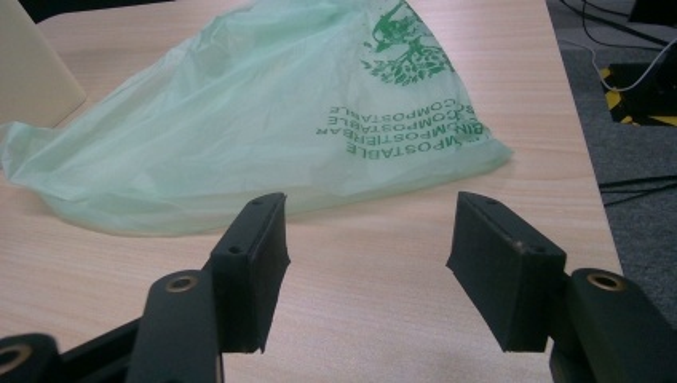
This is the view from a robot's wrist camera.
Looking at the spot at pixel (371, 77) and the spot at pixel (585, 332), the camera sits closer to the spot at pixel (585, 332).
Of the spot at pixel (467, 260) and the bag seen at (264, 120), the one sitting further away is the bag seen at (264, 120).
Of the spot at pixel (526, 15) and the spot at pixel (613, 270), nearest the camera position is the spot at pixel (613, 270).
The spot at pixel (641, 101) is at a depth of 1125 millimetres.
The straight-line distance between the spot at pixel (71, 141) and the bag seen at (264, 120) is 153 millimetres.
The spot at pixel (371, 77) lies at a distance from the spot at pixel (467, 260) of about 209 millimetres.
